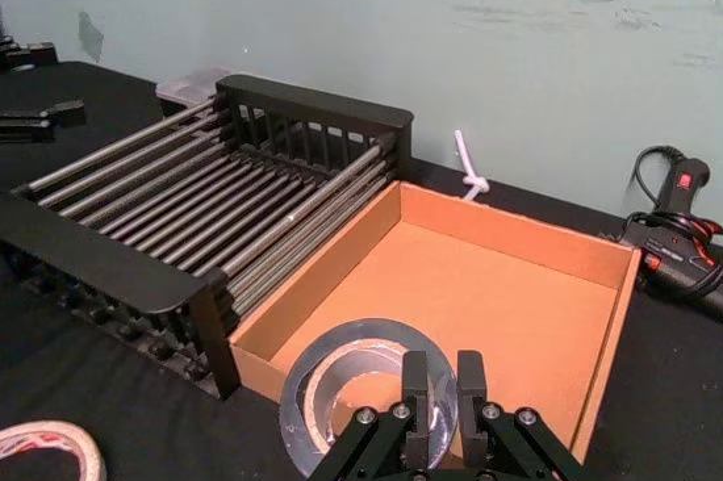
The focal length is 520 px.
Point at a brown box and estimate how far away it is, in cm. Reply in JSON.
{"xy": [518, 289], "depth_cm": 39.0}
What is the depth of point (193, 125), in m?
0.488
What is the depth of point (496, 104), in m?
0.482
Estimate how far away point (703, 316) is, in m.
0.366
